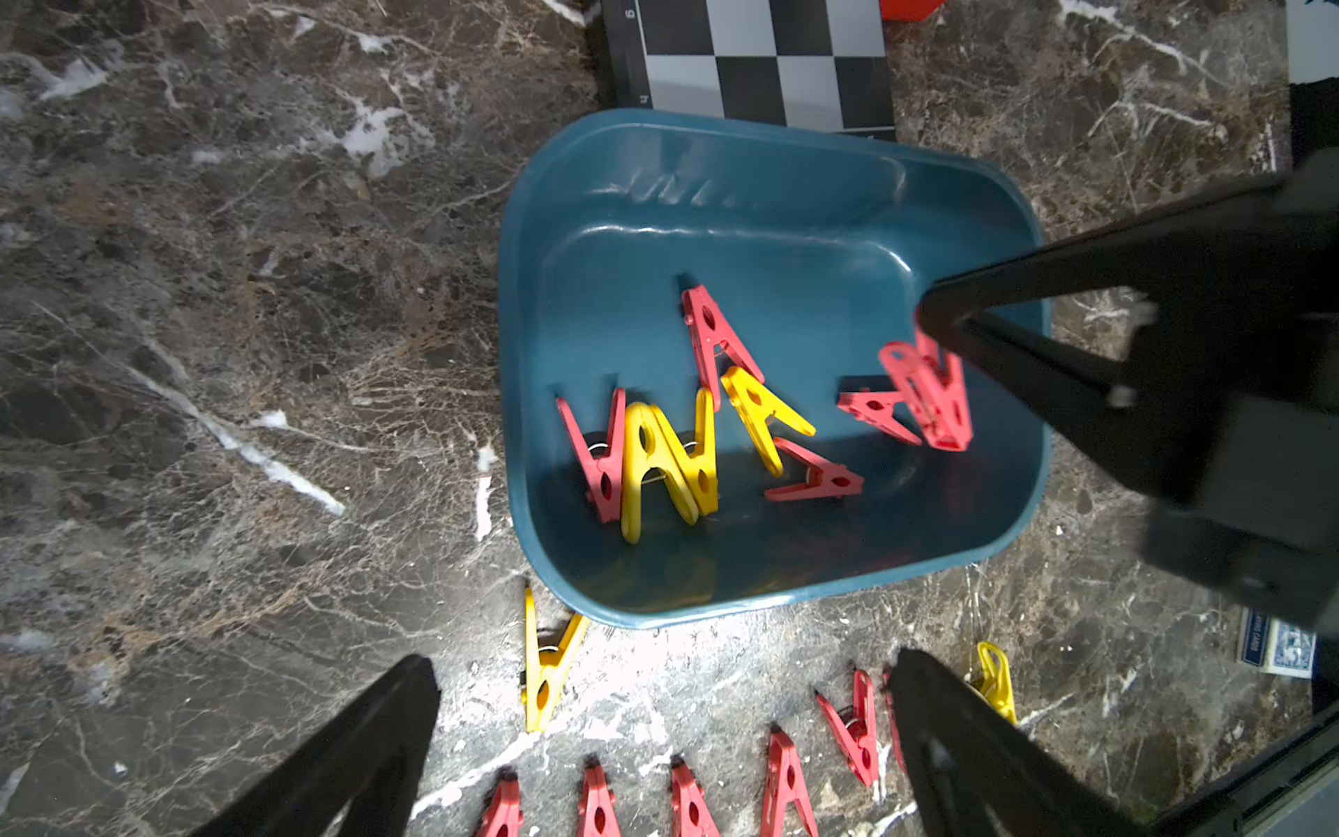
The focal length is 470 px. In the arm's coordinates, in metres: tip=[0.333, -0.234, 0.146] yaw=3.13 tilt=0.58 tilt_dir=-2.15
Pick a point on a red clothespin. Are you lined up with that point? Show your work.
Red clothespin: at (931, 399)
Going straight down, the gripper lands at: (574, 542)
Offset right in the image: about 0.127 m
Offset up in the image: about 0.053 m
Image right, in the arm's axes = (cos(yaw), sin(yaw)) = (cos(3.13), sin(3.13)) = (-1.000, 0.012)
Image up, in the arm's axes = (-sin(yaw), cos(yaw)) = (-0.012, -1.000)
Move = offset right * image right + offset up * image up = 0.127 * (-1.000, 0.012) + 0.053 * (-0.012, -1.000) = (-0.128, -0.051) m
Target = tip + move = (0.333, -0.234) + (-0.128, -0.051) = (0.205, -0.285) m
Distance to move = sqrt((-0.128)^2 + (-0.051)^2) = 0.138 m
Lined up (within 0.02 m)? 0.138 >= 0.02, so no
